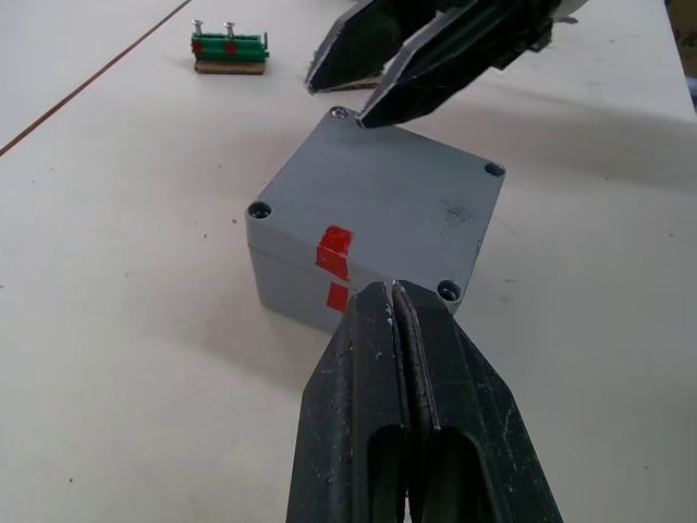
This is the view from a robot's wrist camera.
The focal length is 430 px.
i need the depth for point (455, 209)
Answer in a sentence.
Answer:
The depth of point (455, 209) is 15.3 centimeters.
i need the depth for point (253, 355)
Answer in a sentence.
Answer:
The depth of point (253, 355) is 17.3 centimeters.
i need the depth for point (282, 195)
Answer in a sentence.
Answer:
The depth of point (282, 195) is 14.9 centimeters.
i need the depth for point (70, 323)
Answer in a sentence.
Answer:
The depth of point (70, 323) is 17.4 centimeters.
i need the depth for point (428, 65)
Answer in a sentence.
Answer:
The depth of point (428, 65) is 15.2 centimeters.
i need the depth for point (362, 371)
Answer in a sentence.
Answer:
The depth of point (362, 371) is 6.5 centimeters.
